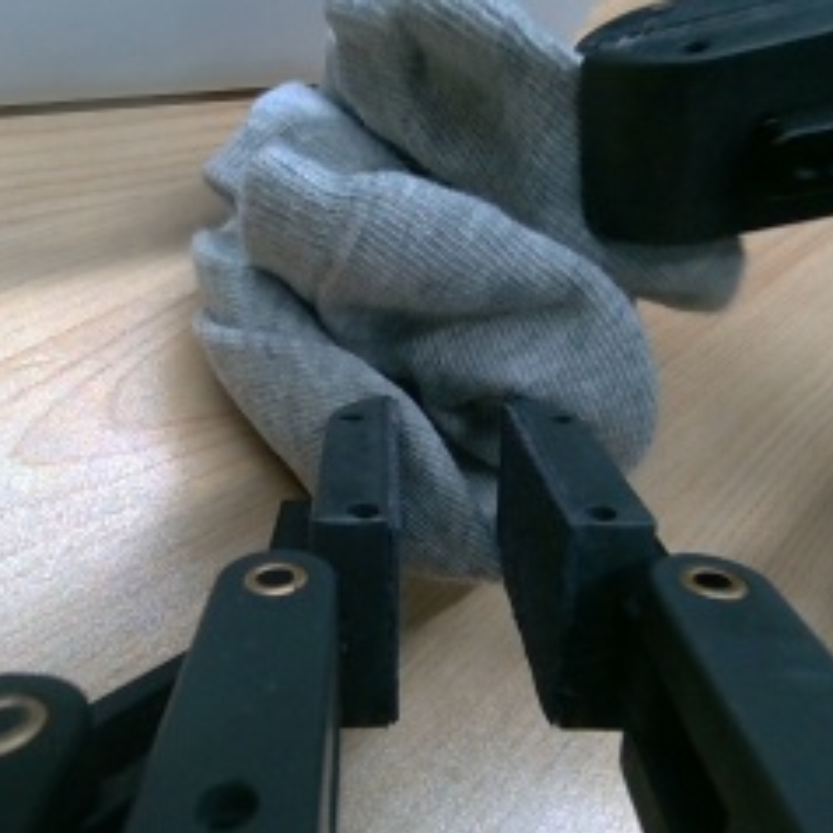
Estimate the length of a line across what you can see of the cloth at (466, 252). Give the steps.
Physical span ≈ 5.8 cm
Opposite edges: (296, 470), (573, 117)
Apparent span = √((573 - 296)² + (470 - 117)²) = 449 px
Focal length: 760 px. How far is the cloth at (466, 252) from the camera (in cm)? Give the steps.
Depth = focal length × physical span / apparent span = 760 × 5.8 / 449 = 9.8 cm
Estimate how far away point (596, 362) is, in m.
0.09
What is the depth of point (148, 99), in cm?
17.3
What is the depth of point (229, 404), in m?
0.13
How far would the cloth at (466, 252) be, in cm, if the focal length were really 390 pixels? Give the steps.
Depth = focal length × physical span / apparent span = 390 × 5.8 / 449 = 5.0 cm
